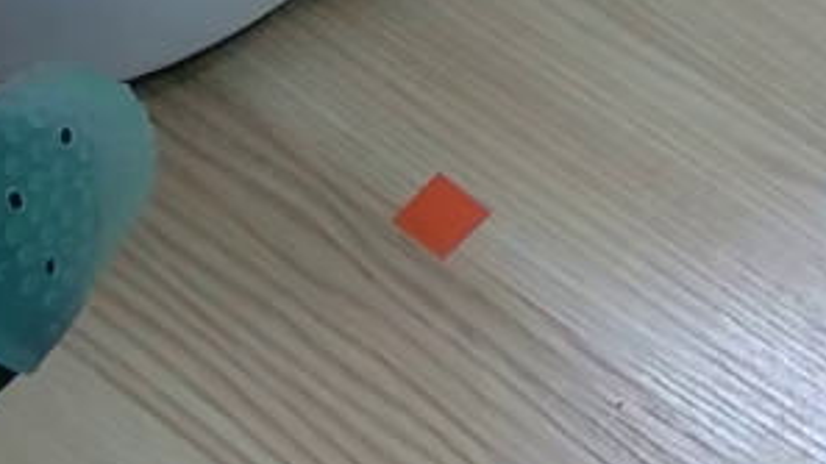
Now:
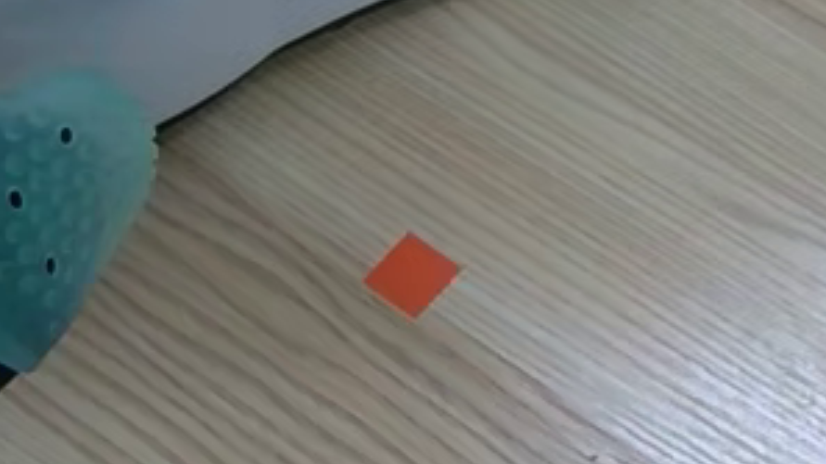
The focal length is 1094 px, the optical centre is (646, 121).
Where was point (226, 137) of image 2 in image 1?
[256, 71]
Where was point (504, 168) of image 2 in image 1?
[536, 111]
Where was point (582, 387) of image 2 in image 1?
[610, 335]
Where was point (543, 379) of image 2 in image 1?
[571, 325]
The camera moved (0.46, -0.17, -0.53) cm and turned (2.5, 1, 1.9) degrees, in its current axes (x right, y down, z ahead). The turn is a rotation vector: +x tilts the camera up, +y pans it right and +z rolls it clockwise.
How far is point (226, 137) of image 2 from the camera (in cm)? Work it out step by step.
In image 1: (256, 71)
Lens distortion: small
Corrected for the turn = (256, 71) rotated by (-2.5, -1, -1.9) degrees = (234, 132)
Shift in x = 234 − 226 = 8 px, too small to triangulate
Depth ≈ 31.8 cm
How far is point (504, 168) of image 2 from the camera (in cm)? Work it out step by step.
In image 1: (536, 111)
Lens distortion: small
Corrected for the turn = (536, 111) rotated by (-2.5, -1, -1.9) degrees = (517, 163)
Shift in x = 517 − 504 = 13 px
Pixels from centre = 517 − 646 = -129 px
Depth = (focal length × move right − pixels from centre × move ahead) ÷ shift = (1094 × 0.46 − (-129) × (-0.53)) ÷ 13 = (503.24 − 68.37) ÷ 13 = 434.87 ÷ 13 = 33.5 cm
